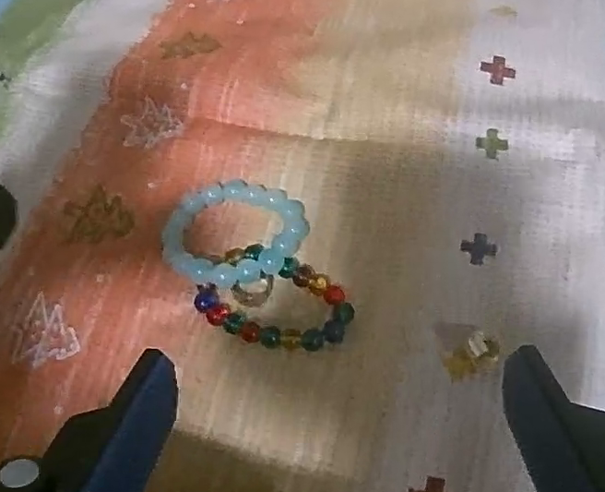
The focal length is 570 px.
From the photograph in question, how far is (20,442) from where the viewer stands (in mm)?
227

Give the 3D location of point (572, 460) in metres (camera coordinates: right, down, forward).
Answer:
(0.043, 0.035, 0.079)

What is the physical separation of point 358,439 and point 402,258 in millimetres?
83

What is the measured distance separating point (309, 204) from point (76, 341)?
0.130 metres

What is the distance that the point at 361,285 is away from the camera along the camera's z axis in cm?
25.0

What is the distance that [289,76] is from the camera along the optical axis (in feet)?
1.034

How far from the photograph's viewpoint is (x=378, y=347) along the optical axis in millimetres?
235

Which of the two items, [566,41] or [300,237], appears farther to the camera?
[566,41]

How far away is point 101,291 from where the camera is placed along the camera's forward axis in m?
0.262

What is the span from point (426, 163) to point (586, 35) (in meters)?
0.142

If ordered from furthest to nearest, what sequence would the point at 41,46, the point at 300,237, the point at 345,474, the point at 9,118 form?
the point at 41,46, the point at 9,118, the point at 300,237, the point at 345,474

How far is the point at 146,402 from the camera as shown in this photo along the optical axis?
0.334 feet

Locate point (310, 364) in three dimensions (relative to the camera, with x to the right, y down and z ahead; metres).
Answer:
(0.003, 0.050, 0.236)

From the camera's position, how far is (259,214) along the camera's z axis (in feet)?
0.901

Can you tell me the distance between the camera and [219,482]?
0.217 metres

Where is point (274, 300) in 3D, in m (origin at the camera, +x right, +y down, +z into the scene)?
(-0.013, 0.024, 0.252)

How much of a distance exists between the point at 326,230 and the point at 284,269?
0.028 m

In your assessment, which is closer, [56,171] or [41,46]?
[56,171]

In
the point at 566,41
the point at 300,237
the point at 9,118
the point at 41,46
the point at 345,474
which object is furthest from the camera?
the point at 41,46

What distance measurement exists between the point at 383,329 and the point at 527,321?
6.2 centimetres

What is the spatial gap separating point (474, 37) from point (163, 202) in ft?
0.656

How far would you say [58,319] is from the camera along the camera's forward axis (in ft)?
0.839

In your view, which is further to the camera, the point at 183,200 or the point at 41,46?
the point at 41,46
